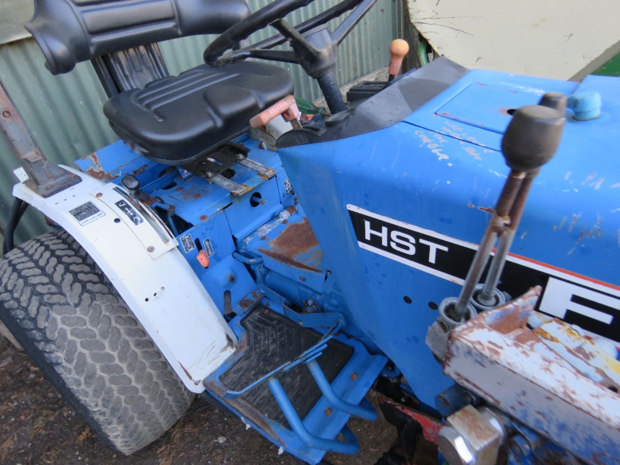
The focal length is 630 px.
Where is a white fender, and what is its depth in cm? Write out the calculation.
Location: (143, 273)
Opposite edges: (22, 169), (221, 362)
Apparent size = √((221 − 22)² + (362 − 169)²) = 277 px
True size ≈ 59.7 cm
Depth = focal length × true size / apparent size = 630 × 59.7 / 277 = 135.8 cm
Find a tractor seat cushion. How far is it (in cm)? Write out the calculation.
Location: (194, 109)
Opposite edges: (116, 132), (291, 80)
Apparent size = √((291 − 116)² + (132 − 80)²) = 183 px
True size ≈ 42.3 cm
Depth = focal length × true size / apparent size = 630 × 42.3 / 183 = 145.6 cm
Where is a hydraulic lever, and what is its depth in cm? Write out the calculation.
Location: (510, 204)
Opposite edges: (460, 322), (551, 95)
Apparent size = √((551 − 460)² + (322 − 95)²) = 245 px
True size ≈ 29.4 cm
Depth = focal length × true size / apparent size = 630 × 29.4 / 245 = 75.6 cm
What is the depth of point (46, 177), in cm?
140.6
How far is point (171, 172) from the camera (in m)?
1.643
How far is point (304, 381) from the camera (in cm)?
137.4
